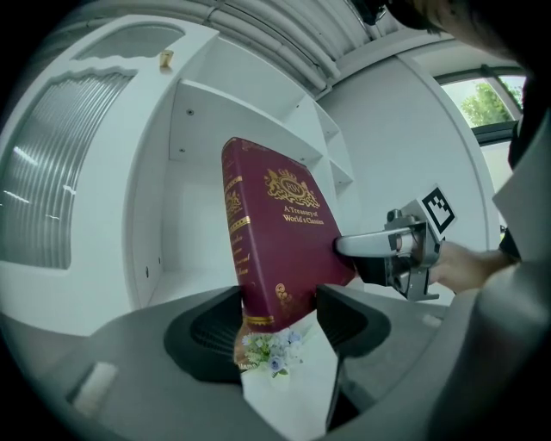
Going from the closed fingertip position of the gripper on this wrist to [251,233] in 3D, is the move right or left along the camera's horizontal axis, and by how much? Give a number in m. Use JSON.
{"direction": "left", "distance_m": 0.026}

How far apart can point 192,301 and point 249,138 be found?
0.317m

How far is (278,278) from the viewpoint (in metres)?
0.092

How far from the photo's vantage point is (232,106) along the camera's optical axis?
17.8 centimetres

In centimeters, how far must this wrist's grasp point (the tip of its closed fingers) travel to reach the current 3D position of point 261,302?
3.6

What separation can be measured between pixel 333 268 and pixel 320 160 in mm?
331

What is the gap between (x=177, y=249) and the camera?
0.906 feet

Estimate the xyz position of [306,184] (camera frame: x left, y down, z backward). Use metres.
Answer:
(-0.045, -0.054, -0.186)

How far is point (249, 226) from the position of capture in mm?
96

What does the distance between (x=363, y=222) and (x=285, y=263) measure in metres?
0.886

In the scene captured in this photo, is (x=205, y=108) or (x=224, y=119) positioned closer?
(x=205, y=108)

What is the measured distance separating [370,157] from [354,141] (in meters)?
0.183

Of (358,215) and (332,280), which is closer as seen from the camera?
(332,280)

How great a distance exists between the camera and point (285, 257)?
4.10 inches

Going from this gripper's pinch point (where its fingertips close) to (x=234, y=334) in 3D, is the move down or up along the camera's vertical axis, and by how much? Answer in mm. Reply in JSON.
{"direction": "down", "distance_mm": 26}

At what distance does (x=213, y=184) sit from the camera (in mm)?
360

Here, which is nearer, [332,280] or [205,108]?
[332,280]

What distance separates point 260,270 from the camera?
86 mm

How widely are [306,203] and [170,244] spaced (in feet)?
1.079

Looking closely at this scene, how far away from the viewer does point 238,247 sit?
0.096 m

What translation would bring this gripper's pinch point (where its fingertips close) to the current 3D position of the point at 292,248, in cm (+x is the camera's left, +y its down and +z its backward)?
(-0.6, -2.9, -0.4)

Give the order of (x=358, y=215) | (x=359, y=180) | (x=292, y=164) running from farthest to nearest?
(x=359, y=180) > (x=358, y=215) > (x=292, y=164)

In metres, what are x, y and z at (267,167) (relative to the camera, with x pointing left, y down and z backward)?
(0.011, -0.060, -0.140)

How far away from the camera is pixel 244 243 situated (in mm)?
93

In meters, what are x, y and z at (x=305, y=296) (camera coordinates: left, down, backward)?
(-0.024, 0.065, -0.101)

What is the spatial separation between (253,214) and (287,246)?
0.041 metres

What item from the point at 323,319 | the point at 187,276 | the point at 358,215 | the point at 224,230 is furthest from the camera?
the point at 358,215
